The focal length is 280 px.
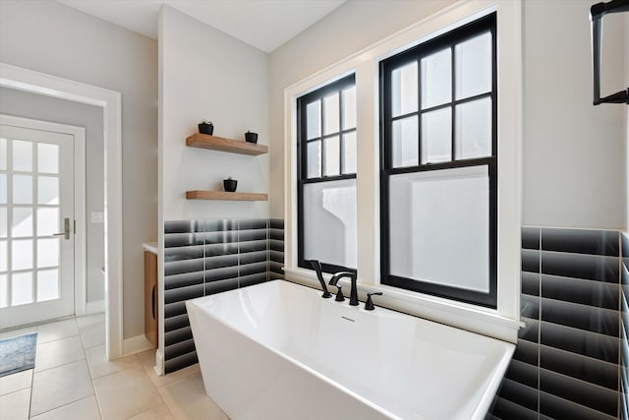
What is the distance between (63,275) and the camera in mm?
3223

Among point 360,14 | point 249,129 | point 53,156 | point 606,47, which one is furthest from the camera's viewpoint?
point 53,156

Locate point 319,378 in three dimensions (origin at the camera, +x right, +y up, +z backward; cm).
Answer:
(2, -61, -104)

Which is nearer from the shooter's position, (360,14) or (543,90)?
(543,90)

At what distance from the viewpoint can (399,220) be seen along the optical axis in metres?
1.89

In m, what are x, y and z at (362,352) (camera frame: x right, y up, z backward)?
(0.29, -0.87, -1.73)

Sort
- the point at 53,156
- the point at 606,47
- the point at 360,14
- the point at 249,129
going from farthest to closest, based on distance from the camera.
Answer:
1. the point at 53,156
2. the point at 249,129
3. the point at 360,14
4. the point at 606,47

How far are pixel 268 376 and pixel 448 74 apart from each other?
1891mm

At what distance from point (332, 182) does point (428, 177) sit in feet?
2.70

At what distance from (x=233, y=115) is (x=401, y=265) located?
6.34 feet

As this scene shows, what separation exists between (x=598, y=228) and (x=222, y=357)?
191 cm

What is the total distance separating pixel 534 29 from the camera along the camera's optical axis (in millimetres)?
1313

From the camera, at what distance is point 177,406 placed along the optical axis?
72.2 inches

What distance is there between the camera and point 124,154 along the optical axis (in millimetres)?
2469

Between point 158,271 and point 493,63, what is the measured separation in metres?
2.62

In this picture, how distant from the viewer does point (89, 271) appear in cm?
342

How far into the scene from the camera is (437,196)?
5.59 feet

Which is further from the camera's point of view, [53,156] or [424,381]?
[53,156]

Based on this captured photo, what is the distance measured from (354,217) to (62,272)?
11.2ft

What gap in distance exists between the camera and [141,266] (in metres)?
2.58

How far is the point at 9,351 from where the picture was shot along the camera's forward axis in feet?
8.02

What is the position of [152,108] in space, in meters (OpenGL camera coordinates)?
(-1.52, 0.95, -2.65)

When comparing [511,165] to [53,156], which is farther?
[53,156]
